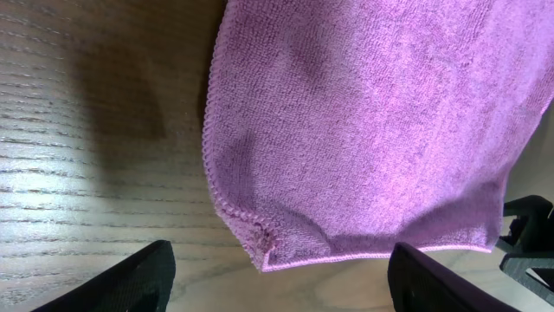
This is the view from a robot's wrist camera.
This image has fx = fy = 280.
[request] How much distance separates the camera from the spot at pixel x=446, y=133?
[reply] ~0.225 m
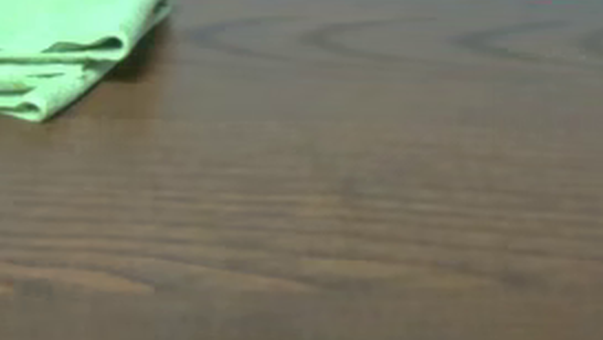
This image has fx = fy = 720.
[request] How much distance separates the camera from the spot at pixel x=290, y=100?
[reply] ~0.461 m
